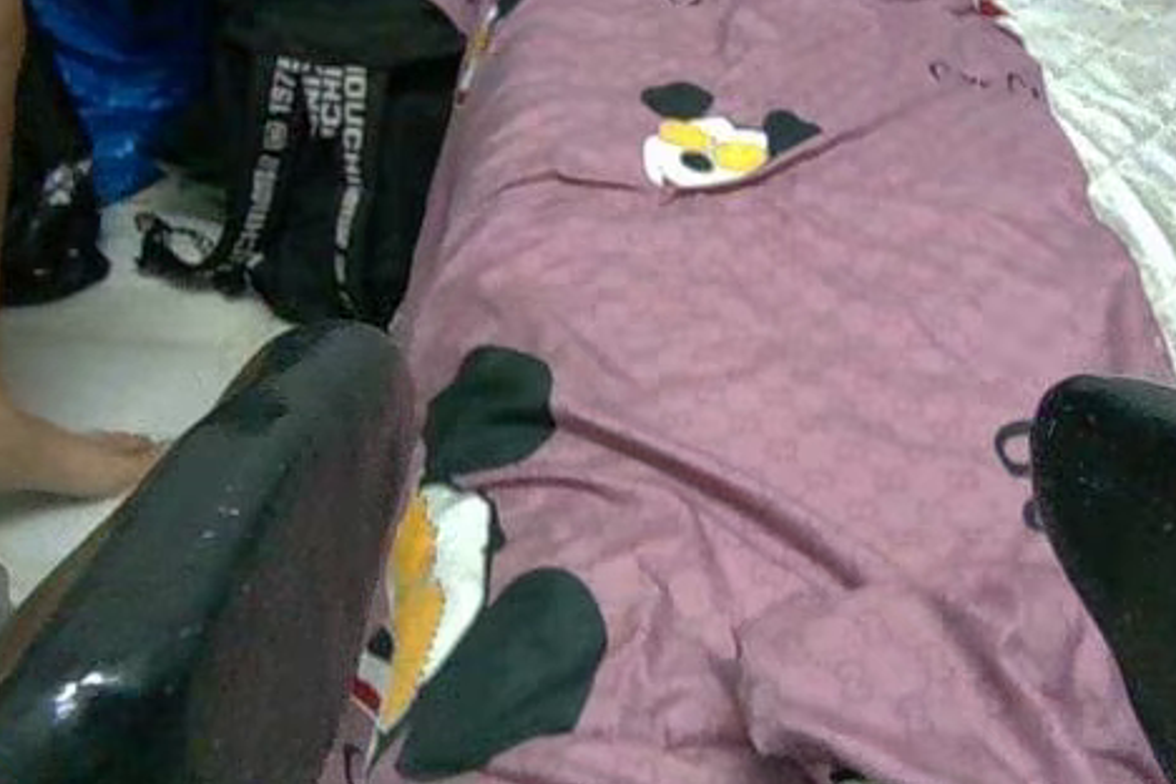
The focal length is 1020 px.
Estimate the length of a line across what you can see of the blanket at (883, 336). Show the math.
True span ≈ 45.9 cm
Edges: (400, 336), (1159, 336)
Apparent span = 1159 - 400 = 759 px
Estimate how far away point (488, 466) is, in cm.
51.1
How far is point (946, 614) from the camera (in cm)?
39.0
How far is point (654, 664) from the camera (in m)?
0.410
